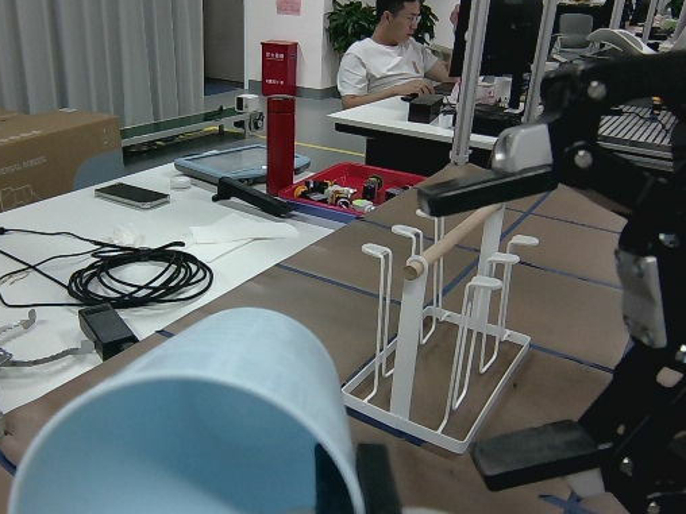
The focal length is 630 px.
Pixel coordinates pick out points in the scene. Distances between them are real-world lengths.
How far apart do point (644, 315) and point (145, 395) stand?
0.521 ft

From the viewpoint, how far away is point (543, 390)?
68.5cm

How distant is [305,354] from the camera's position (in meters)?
0.18

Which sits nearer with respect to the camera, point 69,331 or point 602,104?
point 602,104

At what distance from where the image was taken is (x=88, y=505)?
172 mm

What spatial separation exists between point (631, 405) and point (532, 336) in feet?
1.96

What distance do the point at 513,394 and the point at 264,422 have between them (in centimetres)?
51.9

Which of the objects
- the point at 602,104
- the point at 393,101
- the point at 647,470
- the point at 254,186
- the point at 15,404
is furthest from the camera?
the point at 393,101

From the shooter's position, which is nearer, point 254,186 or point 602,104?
point 602,104

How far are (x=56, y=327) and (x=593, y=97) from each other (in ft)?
2.79

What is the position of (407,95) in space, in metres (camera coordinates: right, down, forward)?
(0.256, -0.650, 2.528)

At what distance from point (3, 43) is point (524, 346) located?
142.54 inches

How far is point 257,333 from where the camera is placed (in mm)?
181

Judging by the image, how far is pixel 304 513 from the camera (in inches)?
5.28

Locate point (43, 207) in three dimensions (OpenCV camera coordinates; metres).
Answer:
(-0.631, -0.105, 1.291)

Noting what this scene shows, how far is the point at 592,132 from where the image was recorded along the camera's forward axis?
186 millimetres

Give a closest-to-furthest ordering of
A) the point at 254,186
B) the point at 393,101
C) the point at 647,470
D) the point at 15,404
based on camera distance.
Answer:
the point at 647,470, the point at 15,404, the point at 254,186, the point at 393,101

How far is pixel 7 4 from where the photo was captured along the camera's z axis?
336.3 cm

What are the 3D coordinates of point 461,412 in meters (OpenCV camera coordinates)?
(0.119, 0.157, 0.638)

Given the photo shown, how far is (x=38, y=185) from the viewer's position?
111.98 inches

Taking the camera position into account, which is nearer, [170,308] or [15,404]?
[15,404]

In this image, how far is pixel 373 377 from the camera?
2.220 ft

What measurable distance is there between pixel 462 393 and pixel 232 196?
86.1 centimetres
